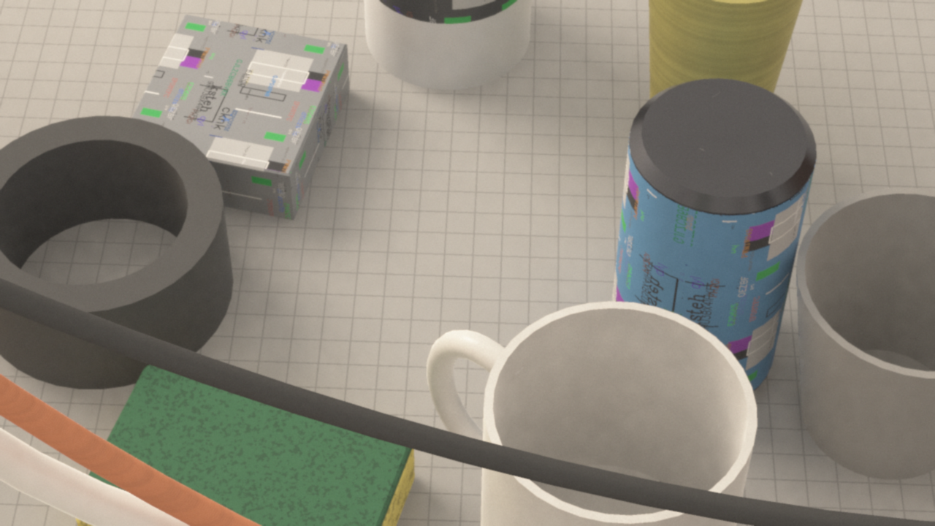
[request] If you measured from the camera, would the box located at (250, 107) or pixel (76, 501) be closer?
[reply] Pixel (76, 501).
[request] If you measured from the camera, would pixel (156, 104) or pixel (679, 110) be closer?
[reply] Pixel (679, 110).
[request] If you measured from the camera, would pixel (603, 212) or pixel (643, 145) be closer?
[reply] Pixel (643, 145).
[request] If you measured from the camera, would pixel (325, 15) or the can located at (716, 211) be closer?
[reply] The can located at (716, 211).
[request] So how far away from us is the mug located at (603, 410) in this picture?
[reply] 69.5 centimetres.
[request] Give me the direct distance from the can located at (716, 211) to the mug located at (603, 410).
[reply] 9.1 centimetres.
